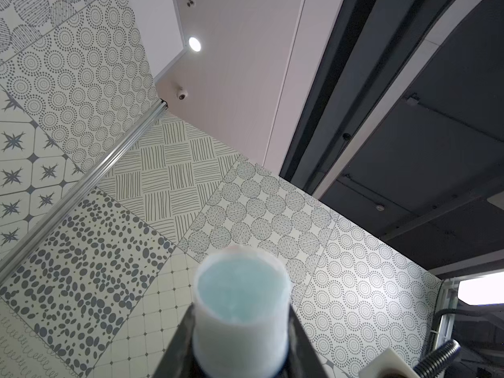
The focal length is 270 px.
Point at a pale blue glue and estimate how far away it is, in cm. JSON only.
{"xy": [240, 286], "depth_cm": 6.6}
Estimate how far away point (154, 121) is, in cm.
98.0
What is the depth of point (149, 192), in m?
0.850
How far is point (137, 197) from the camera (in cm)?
84.1
